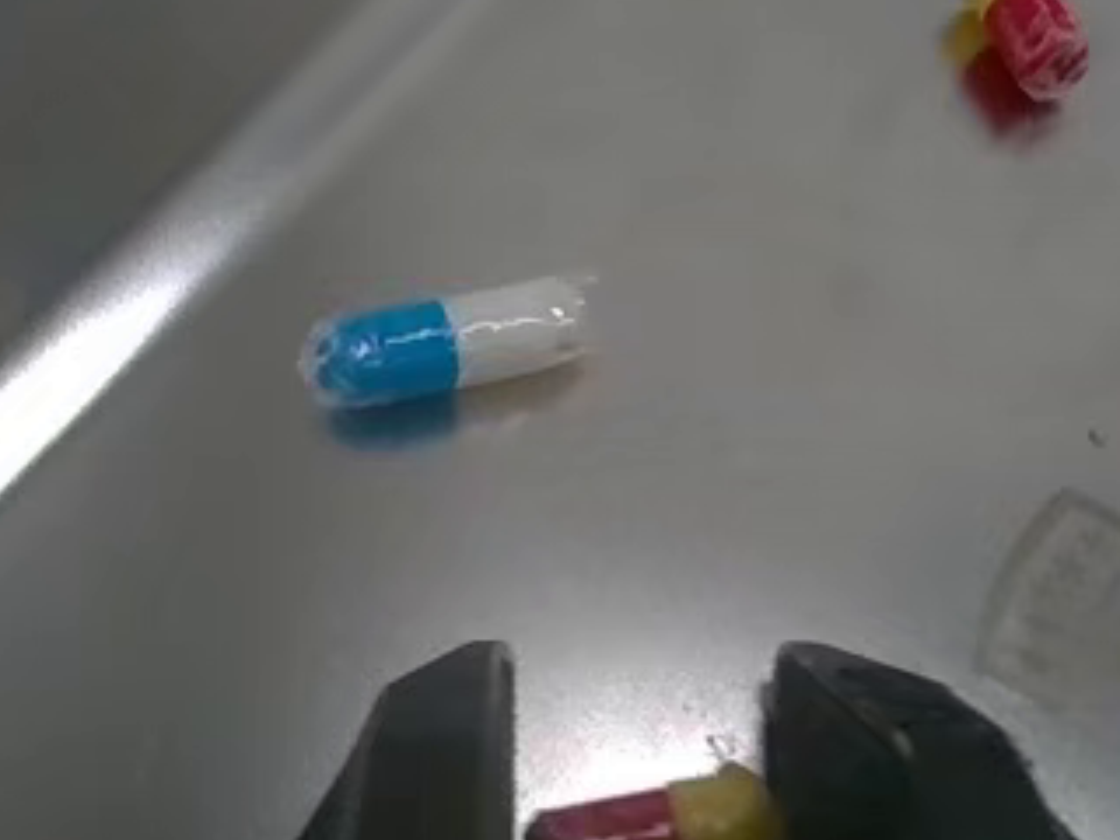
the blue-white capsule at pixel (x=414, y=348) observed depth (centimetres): 11.2
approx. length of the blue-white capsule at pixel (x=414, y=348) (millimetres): 24
